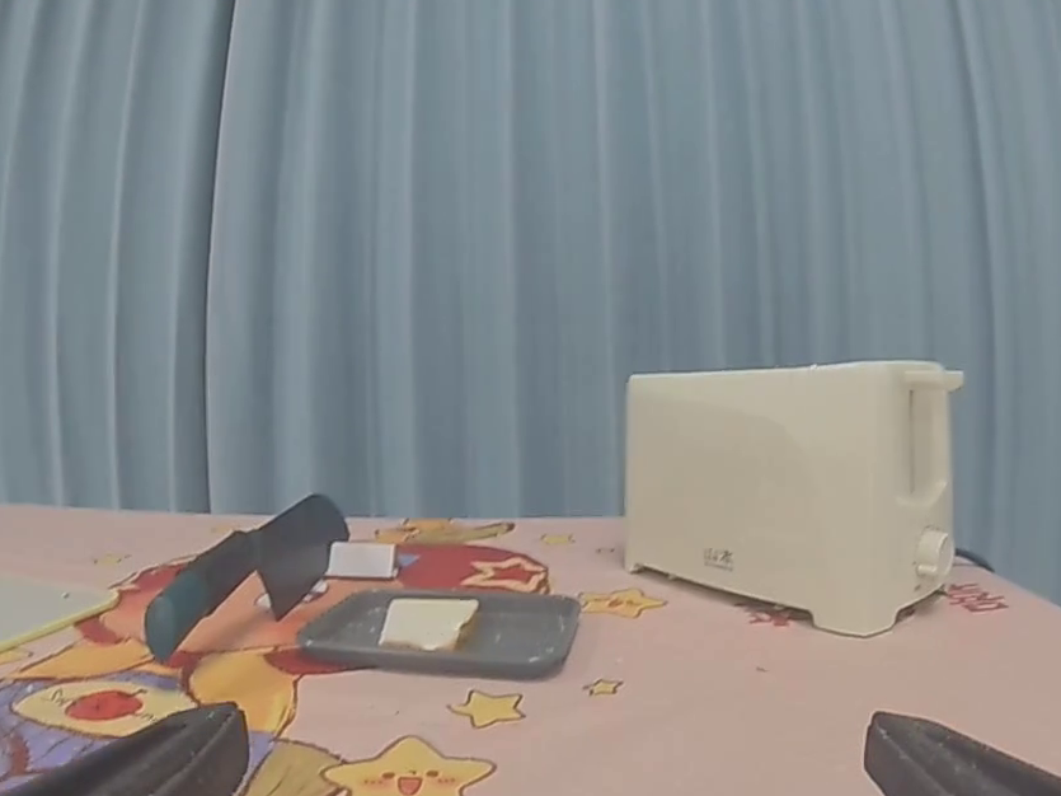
With the camera unmoved, the horizontal direction the cream toaster must move in to be centred is left.
Horizontal move in the image needed to bring the cream toaster to the dark grey tray seen at <524, 636>: left.
For the cream toaster versus the dark grey tray seen at <524, 636> in the camera frame, the vertical direction is up.
